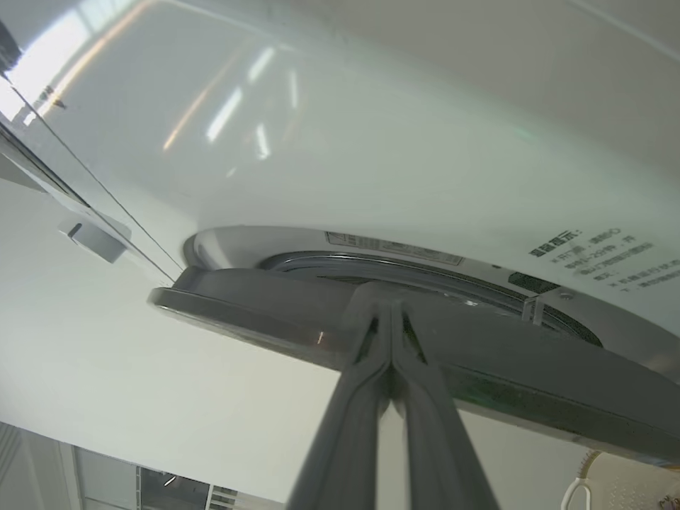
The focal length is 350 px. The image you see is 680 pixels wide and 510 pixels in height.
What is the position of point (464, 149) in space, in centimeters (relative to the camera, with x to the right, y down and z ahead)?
(3.6, -3.1, 10.0)

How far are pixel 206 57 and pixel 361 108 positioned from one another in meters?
0.048

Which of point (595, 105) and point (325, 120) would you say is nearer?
point (595, 105)

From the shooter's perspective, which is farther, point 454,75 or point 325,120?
point 325,120

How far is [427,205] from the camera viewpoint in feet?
0.413

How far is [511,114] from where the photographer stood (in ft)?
0.287

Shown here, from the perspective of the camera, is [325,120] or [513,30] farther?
[325,120]

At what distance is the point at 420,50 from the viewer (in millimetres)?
89

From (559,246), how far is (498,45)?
0.225ft

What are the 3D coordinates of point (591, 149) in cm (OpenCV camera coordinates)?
(6.5, -2.8, 8.4)

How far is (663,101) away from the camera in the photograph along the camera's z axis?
0.086m

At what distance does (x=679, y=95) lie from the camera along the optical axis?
0.283 feet

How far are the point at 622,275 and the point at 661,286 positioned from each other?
0.014 meters

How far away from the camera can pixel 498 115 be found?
0.290 feet

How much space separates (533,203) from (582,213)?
1.4cm

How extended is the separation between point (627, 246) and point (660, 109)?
1.64 inches

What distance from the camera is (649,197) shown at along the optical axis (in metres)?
0.085

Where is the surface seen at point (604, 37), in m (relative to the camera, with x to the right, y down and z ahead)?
(0.072, -0.060, 0.087)

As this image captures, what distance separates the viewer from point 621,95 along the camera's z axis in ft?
0.283

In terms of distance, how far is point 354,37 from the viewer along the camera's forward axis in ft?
0.296

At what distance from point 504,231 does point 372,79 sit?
68 mm
